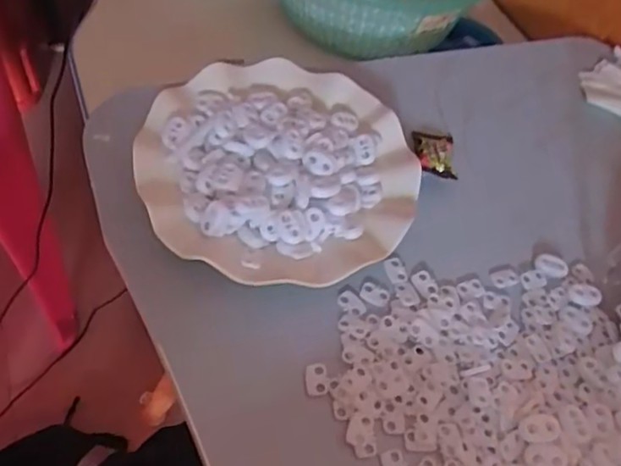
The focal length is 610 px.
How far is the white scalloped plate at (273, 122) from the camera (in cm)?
41.4
